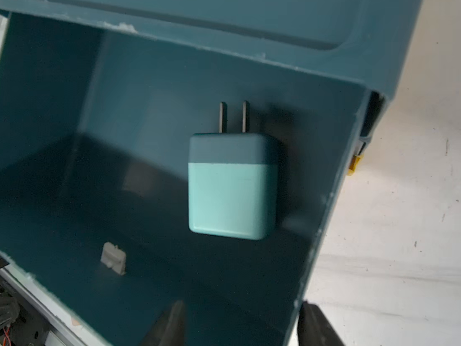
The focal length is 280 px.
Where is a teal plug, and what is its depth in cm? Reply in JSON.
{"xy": [233, 167], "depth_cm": 13.0}
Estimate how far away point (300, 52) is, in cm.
7.9
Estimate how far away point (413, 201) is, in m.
0.26
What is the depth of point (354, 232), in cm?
27.4
